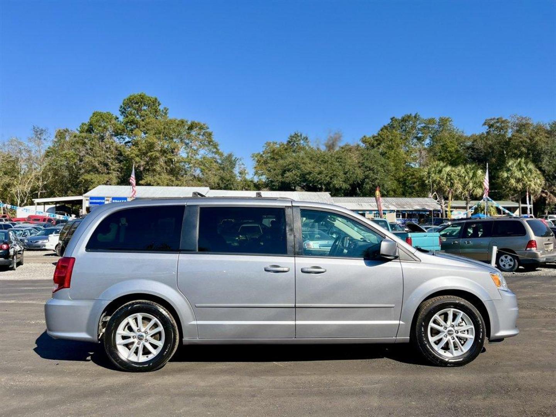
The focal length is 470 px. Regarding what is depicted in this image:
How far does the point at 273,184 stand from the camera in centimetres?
6950

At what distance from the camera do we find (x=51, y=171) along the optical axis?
64438 millimetres

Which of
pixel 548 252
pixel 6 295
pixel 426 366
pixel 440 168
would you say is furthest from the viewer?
pixel 440 168

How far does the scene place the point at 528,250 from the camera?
45.2 feet

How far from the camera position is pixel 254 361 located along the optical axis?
5.54 meters

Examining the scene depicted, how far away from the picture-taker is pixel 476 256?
14367 millimetres

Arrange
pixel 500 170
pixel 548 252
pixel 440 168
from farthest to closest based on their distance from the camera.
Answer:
pixel 500 170 → pixel 440 168 → pixel 548 252

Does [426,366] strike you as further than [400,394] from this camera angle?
Yes

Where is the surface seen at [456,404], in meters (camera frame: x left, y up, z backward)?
(-1.61, -1.76, -4.23)

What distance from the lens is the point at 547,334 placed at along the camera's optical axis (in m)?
6.71

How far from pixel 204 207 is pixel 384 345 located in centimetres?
301

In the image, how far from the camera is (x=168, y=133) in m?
59.1

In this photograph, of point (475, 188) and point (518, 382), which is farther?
point (475, 188)

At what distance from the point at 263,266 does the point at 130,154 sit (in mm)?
55367

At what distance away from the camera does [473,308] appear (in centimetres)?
520

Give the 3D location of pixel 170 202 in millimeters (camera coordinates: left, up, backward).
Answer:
(1248, 74, -5469)

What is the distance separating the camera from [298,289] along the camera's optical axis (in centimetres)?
506

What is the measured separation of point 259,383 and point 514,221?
11.9m

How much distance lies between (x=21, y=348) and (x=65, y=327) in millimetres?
1553

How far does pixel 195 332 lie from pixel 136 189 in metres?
44.8

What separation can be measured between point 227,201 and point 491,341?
3404 mm

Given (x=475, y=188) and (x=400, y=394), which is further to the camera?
(x=475, y=188)

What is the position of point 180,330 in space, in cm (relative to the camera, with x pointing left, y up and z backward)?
(107, -135, -519)
